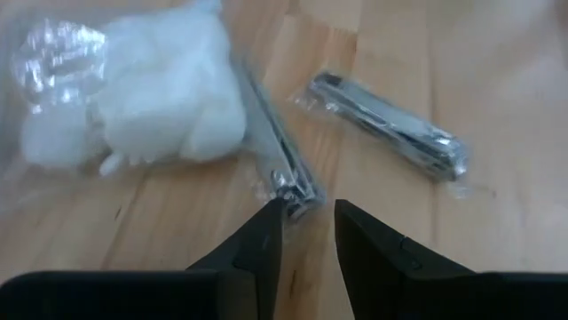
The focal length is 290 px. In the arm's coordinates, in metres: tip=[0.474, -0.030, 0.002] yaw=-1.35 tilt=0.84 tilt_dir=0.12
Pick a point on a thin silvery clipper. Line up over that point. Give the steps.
Thin silvery clipper: at (283, 164)
Spot straight below the gripper: (308, 219)
Error right in the picture ≈ -0.010 m
Error up in the picture ≈ 0.022 m
Picture right, in the arm's axes = (cos(yaw), sin(yaw)) = (cos(-1.35), sin(-1.35)) = (0.219, -0.976)
Picture up, in the arm's axes = (-sin(yaw), cos(yaw)) = (0.976, 0.219)
Move = error right × picture right + error up × picture up = -0.010 × (0.219, -0.976) + 0.022 × (0.976, 0.219) = (0.019, 0.015) m
New position = tip + move = (0.474, -0.030) + (0.019, 0.015) = (0.493, -0.015) m
Length of the move = √(0.019² + 0.015²) = 0.024 m
Lined up before moving (within 0.02 m)? 0.024 ≥ 0.02, so no
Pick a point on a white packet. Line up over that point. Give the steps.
White packet: at (142, 98)
Spot straight below the gripper: (308, 219)
Error right in the picture ≈ -0.062 m
Error up in the picture ≈ 0.032 m
Picture right, in the arm's axes = (cos(yaw), sin(yaw)) = (cos(-1.35), sin(-1.35)) = (0.219, -0.976)
Picture up, in the arm's axes = (-sin(yaw), cos(yaw)) = (0.976, 0.219)
Move = error right × picture right + error up × picture up = -0.062 × (0.219, -0.976) + 0.032 × (0.976, 0.219) = (0.018, 0.068) m
New position = tip + move = (0.474, -0.030) + (0.018, 0.068) = (0.492, 0.038) m
Length of the move = √(0.018² + 0.068²) = 0.070 m
Lined up before moving (within 0.02 m)? 0.070 ≥ 0.02, so no
